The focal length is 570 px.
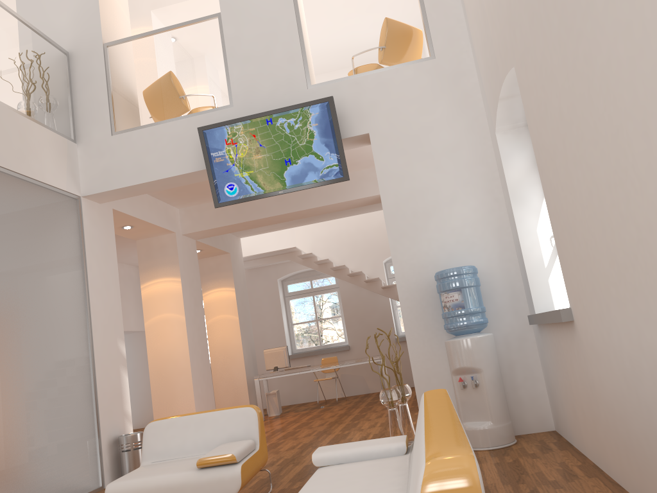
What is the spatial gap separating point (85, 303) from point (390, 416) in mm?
3284

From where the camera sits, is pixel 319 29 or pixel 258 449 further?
pixel 319 29

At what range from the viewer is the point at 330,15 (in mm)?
5895

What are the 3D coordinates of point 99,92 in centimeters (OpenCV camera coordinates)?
(-252, -170, 626)

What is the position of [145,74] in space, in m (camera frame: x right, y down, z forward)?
(-2.00, -1.87, 6.21)

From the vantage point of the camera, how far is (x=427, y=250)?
17.5ft

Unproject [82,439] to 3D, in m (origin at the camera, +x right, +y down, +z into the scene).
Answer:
(-2.34, 1.83, 5.41)

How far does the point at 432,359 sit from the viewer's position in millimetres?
5170

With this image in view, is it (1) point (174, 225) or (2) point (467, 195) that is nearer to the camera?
(2) point (467, 195)

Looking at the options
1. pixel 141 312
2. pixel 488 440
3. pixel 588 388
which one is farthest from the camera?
pixel 141 312

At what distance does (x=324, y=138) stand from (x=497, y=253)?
195 centimetres

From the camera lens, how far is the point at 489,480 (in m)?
3.66

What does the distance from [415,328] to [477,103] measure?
2224mm

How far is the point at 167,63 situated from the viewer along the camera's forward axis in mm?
6177

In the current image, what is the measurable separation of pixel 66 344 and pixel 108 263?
3.97 feet

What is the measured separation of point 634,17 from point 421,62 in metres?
3.89

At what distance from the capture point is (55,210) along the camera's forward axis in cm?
566

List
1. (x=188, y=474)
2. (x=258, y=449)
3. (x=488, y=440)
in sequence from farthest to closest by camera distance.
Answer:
(x=488, y=440) > (x=258, y=449) > (x=188, y=474)

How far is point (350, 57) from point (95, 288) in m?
3.60

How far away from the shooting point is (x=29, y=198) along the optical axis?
209 inches

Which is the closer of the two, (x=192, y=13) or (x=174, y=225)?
(x=174, y=225)

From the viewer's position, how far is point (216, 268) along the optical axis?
10.5 m

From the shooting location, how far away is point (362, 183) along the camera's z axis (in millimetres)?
8077
